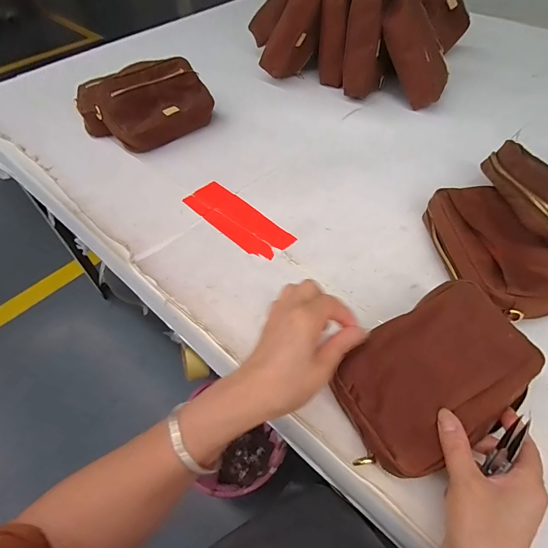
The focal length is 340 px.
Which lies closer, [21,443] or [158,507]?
[158,507]

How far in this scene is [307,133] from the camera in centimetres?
64.9

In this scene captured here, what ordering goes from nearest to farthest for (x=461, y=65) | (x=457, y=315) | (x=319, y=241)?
(x=457, y=315) → (x=319, y=241) → (x=461, y=65)

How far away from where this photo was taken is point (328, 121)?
0.698m

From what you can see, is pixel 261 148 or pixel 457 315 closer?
pixel 457 315

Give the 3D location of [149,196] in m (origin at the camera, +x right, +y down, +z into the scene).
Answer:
(-0.201, -0.124, 0.552)

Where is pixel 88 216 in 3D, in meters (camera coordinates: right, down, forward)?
(-0.293, -0.090, 0.541)

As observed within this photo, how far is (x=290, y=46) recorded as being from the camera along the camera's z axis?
0.745m

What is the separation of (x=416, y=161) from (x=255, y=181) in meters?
0.293

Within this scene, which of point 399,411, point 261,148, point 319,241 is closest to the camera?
point 399,411

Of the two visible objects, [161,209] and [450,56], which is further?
[450,56]

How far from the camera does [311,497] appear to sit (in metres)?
0.482

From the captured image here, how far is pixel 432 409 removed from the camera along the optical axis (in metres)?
0.308

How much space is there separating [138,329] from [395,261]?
1.266m

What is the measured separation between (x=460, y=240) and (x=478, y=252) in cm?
2.6

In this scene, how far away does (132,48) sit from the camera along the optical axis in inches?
46.53

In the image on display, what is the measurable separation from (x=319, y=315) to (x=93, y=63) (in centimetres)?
121.3

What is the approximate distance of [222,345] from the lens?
39.7 centimetres

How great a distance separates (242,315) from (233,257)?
99mm

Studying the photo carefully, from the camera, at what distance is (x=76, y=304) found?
1380 mm

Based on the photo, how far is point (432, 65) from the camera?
0.677 m

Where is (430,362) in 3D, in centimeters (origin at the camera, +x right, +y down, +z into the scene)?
(14.7, 8.4, 32.3)

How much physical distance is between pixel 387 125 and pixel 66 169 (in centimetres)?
62.9
